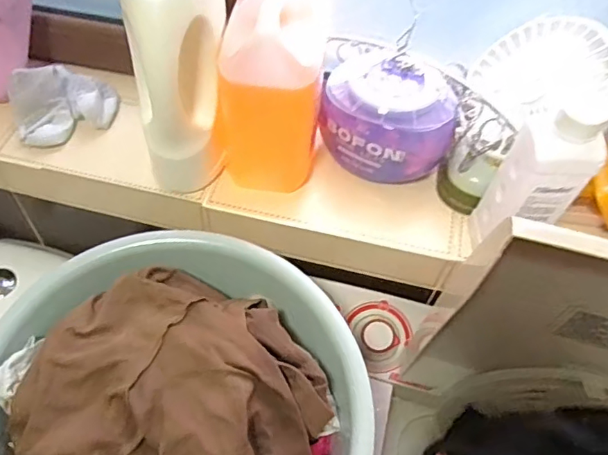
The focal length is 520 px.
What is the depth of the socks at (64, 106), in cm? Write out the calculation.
Opposite edges: (9, 104), (119, 104)
Physical span ≈ 15.1 cm
Span in the image = 119 - 9 = 110 px
Distance from the camera = focal length × physical span / span in the image = 520 × 15.1 / 110 = 71.4 cm
